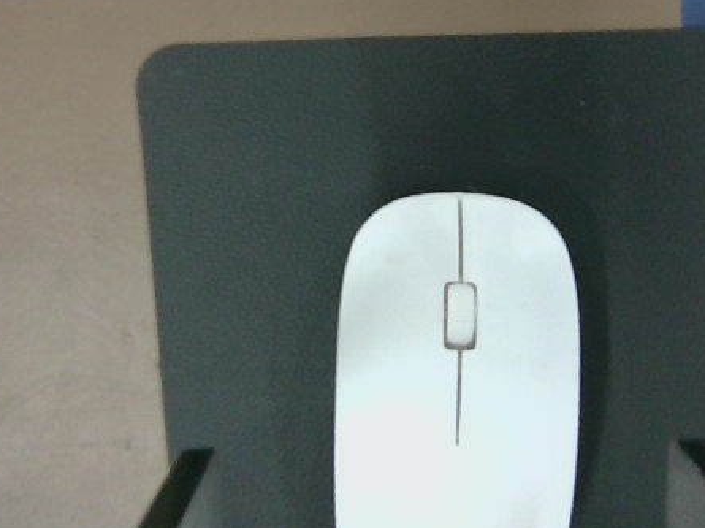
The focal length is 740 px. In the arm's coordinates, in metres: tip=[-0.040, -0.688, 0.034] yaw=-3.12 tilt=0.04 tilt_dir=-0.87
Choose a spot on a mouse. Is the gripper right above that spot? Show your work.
Mouse: at (457, 428)
Where the gripper would land: (436, 429)
Error right in the image: about 0.005 m
Error up in the image: about 0.000 m
Image right, in the arm's axes = (cos(yaw), sin(yaw)) = (cos(-3.12), sin(-3.12)) = (-1.000, -0.022)
Image up, in the arm's axes = (-sin(yaw), cos(yaw)) = (0.022, -1.000)
Move = error right * image right + error up * image up = 0.005 * (-1.000, -0.022) + 0.000 * (0.022, -1.000) = (-0.005, 0.000) m
Target = tip + move = (-0.040, -0.688) + (-0.005, 0.000) = (-0.045, -0.688) m
Length of the move = sqrt((-0.005)^2 + 0.000^2) = 0.005 m
Lined up (within 0.02 m)? 0.005 < 0.02, so yes
